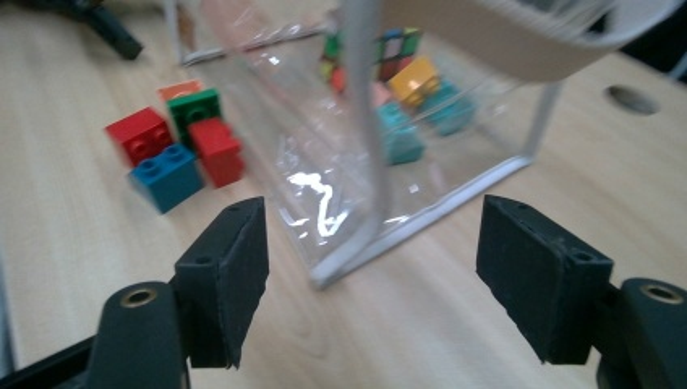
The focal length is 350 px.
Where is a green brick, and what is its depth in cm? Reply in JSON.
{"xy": [193, 107], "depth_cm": 22.1}
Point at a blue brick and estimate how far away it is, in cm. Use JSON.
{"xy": [166, 179], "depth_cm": 20.2}
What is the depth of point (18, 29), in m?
0.317
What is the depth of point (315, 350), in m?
0.177
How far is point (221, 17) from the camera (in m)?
0.371
